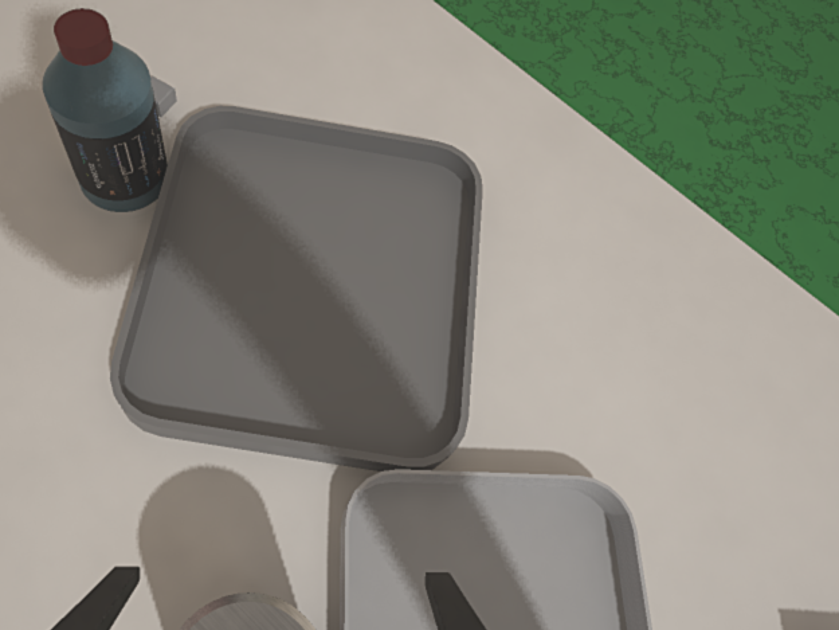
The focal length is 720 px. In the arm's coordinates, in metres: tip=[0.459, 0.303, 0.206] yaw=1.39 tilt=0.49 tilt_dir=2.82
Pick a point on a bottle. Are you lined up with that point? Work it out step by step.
Bottle: at (105, 114)
Going straight down, the gripper lands at: (272, 609)
Error right in the picture ≈ -0.114 m
Error up in the picture ≈ 0.272 m
Picture right, in the arm's axes = (cos(yaw), sin(yaw)) = (cos(1.39), sin(1.39)) = (0.180, 0.984)
Picture up, in the arm's axes = (-sin(yaw), cos(yaw)) = (-0.984, 0.180)
Move = error right * picture right + error up * picture up = -0.114 * (0.180, 0.984) + 0.272 * (-0.984, 0.180) = (-0.288, -0.063) m
Target = tip + move = (0.459, 0.303) + (-0.288, -0.063) = (0.171, 0.240) m
Length of the move = sqrt((-0.288)^2 + (-0.063)^2) = 0.295 m
Lined up (within 0.02 m)? 0.295 >= 0.02, so no
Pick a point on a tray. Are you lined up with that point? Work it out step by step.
Tray: at (306, 293)
Going straight down, the gripper lands at: (272, 609)
Error right in the picture ≈ 0.013 m
Error up in the picture ≈ 0.210 m
Picture right, in the arm's axes = (cos(yaw), sin(yaw)) = (cos(1.39), sin(1.39)) = (0.180, 0.984)
Picture up, in the arm's axes = (-sin(yaw), cos(yaw)) = (-0.984, 0.180)
Move = error right * picture right + error up * picture up = 0.013 * (0.180, 0.984) + 0.210 * (-0.984, 0.180) = (-0.204, 0.051) m
Target = tip + move = (0.459, 0.303) + (-0.204, 0.051) = (0.255, 0.354) m
Length of the move = sqrt((-0.204)^2 + 0.051^2) = 0.210 m
Lined up (within 0.02 m)? 0.210 >= 0.02, so no
